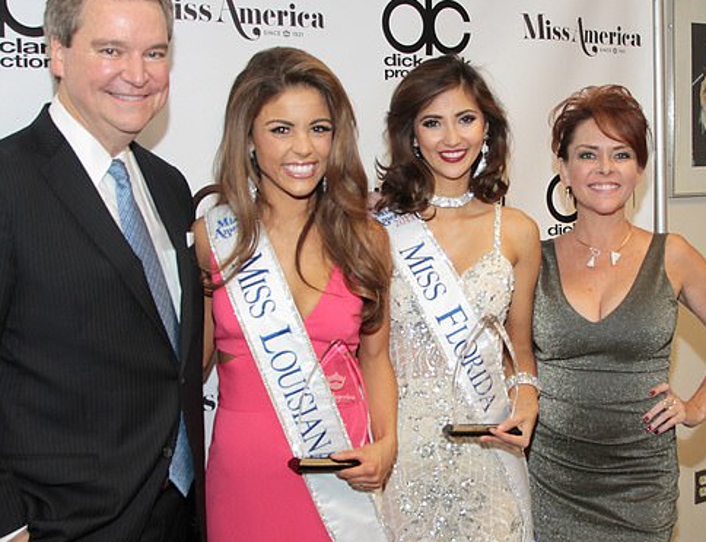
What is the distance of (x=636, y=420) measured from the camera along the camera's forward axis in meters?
2.17

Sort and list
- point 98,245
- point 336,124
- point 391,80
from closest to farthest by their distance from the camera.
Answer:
1. point 98,245
2. point 336,124
3. point 391,80

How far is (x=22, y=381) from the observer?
4.86ft

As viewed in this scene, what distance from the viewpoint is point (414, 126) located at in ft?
6.88

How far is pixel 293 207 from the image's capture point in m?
1.96

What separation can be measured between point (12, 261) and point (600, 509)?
1457 mm

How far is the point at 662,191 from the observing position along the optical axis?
9.63 ft

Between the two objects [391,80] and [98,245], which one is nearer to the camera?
[98,245]

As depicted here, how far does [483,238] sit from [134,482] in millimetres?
953

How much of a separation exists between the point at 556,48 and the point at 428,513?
4.90 ft

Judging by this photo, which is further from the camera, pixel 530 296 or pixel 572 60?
pixel 572 60

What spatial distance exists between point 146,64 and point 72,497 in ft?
2.38

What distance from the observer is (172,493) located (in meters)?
1.70

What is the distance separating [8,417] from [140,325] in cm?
26

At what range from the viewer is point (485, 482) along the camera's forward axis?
202cm

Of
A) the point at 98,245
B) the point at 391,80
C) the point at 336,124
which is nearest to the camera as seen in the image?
the point at 98,245

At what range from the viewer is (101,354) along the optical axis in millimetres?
1505

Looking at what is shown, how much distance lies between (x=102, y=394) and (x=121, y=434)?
82 mm

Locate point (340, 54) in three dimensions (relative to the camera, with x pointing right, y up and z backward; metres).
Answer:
(-0.03, 0.56, -2.43)

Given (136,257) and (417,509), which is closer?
(136,257)

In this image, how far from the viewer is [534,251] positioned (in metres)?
2.14

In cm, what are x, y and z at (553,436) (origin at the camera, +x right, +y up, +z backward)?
(47, -39, -221)

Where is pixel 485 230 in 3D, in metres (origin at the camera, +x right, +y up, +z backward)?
(0.29, 0.09, -2.10)
